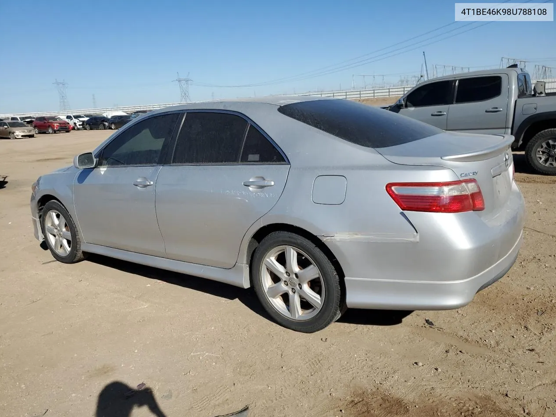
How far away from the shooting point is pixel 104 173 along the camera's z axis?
4494 mm

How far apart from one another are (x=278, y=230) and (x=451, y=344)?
1.39 m

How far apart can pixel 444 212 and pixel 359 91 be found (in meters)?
56.2

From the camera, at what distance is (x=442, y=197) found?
2749mm

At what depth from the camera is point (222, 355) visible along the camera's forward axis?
3204 mm

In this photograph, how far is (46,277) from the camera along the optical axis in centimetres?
484

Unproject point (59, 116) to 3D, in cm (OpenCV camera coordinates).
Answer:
(-2399, -1008, 5203)

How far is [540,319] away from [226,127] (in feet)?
8.95

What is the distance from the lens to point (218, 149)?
12.3 ft

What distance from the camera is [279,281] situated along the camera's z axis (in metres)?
3.53

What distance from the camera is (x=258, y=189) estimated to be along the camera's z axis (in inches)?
133

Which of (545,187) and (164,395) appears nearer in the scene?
(164,395)

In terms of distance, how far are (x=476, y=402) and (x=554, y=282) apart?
6.36ft

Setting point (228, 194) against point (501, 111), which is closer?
point (228, 194)

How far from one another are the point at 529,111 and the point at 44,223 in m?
7.92

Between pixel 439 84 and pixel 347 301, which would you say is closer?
pixel 347 301

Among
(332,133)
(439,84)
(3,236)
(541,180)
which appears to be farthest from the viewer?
(439,84)

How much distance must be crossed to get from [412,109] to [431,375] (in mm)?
7776

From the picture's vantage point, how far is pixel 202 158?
3827mm

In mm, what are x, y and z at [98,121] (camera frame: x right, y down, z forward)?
(-17012, -8239, 44887)

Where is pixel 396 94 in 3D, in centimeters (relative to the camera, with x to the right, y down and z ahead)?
(1320, -1262, 5268)

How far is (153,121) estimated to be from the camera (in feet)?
14.1

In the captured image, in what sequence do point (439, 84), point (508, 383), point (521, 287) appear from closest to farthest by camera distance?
point (508, 383), point (521, 287), point (439, 84)
